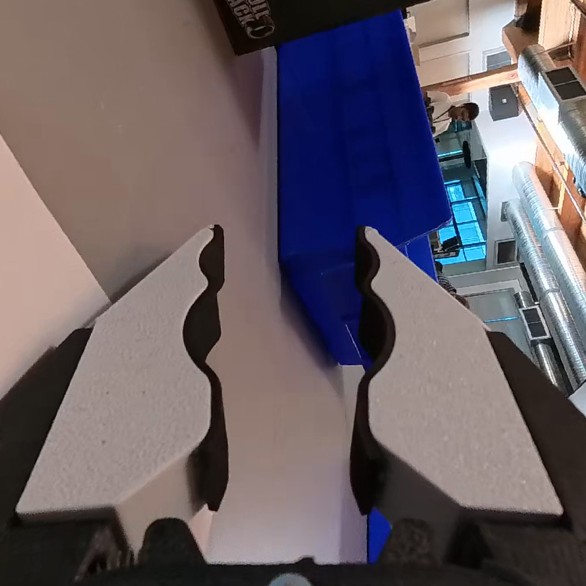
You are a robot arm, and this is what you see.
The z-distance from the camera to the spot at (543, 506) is 6 centimeters.
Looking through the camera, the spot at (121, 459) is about 7 centimeters away.
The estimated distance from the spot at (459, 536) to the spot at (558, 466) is 2 centimeters.
